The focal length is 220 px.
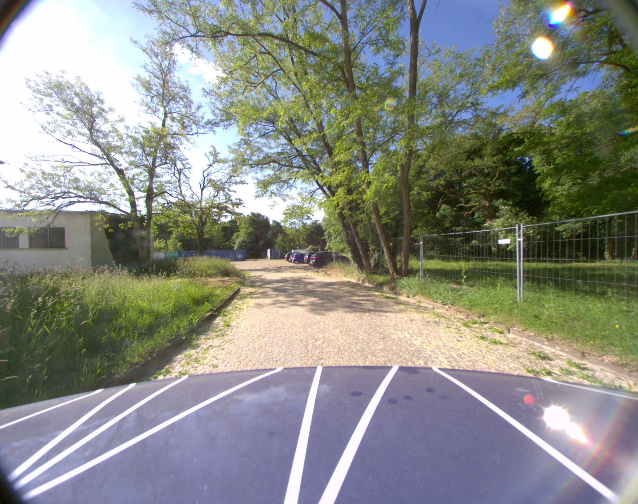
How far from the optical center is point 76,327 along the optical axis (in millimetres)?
3345

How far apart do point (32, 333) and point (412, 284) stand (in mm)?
9123

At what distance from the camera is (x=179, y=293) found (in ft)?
18.7

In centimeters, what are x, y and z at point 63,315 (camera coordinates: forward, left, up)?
(343, 393, -93)

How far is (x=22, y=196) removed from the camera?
1128cm

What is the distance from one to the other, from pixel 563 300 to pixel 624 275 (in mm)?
7892

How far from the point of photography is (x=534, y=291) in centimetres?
730

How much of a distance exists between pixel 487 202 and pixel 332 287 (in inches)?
933

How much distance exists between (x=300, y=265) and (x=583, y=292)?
24.9 m

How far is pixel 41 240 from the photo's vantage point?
12909 millimetres

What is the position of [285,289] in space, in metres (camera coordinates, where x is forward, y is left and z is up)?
(10.63, 1.66, -1.66)

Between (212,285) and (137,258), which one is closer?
(212,285)

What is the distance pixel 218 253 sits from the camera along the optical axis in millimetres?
49127

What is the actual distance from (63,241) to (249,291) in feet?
46.6

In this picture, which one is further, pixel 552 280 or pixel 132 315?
pixel 552 280

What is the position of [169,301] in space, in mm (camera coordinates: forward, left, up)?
(5355, 3600, -1111)

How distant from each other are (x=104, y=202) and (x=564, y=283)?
82.3 feet

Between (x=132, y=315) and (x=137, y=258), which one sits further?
(x=137, y=258)

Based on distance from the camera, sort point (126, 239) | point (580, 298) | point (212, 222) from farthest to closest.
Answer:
point (212, 222) > point (126, 239) > point (580, 298)

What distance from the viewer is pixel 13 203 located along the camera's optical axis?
10648 mm

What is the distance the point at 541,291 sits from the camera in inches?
290

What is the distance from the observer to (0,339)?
2.94 metres

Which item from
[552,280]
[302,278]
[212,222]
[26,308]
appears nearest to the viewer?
[26,308]
